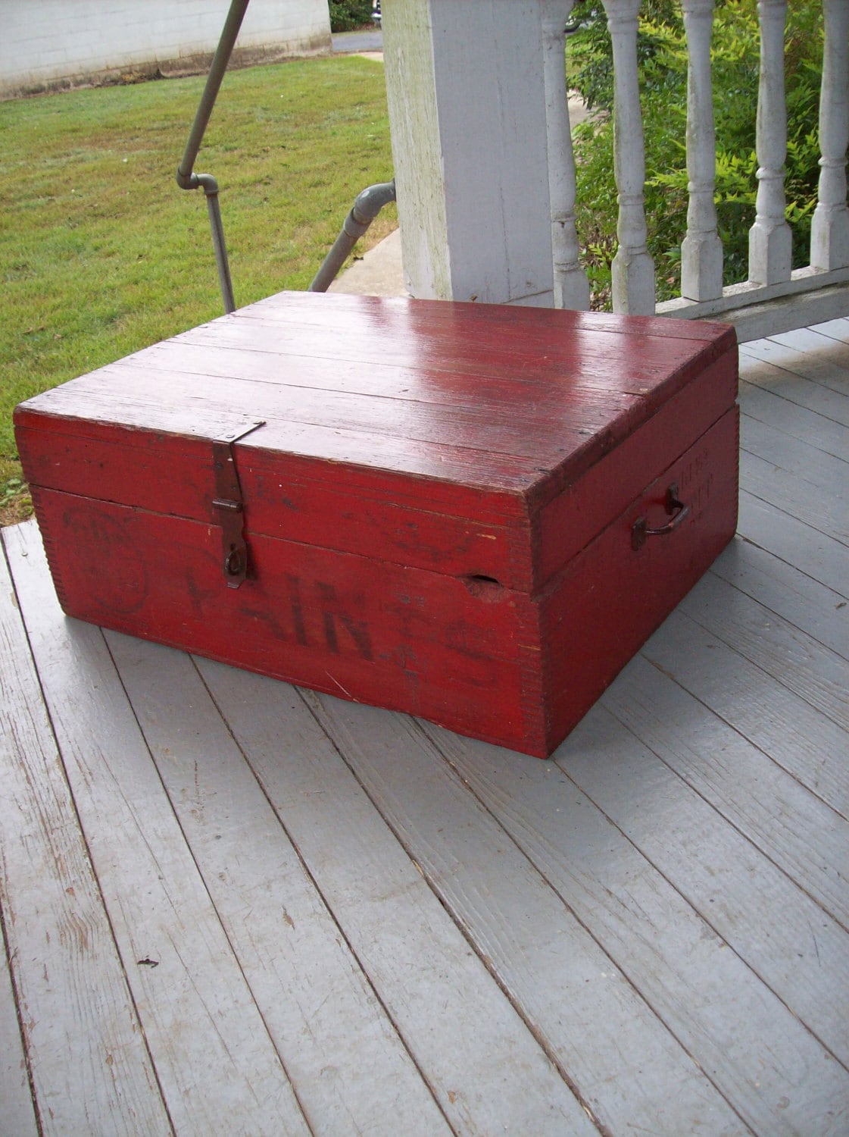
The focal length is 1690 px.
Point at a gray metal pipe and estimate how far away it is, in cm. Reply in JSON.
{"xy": [352, 231], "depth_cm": 294.9}
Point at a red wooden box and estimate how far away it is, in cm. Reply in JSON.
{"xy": [397, 497], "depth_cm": 201.1}
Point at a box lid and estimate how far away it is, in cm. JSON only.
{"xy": [374, 423], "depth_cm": 211.4}
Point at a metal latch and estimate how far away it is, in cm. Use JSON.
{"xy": [231, 505], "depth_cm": 214.4}
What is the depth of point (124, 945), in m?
1.884
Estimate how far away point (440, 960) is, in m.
1.837
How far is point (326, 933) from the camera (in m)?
1.874
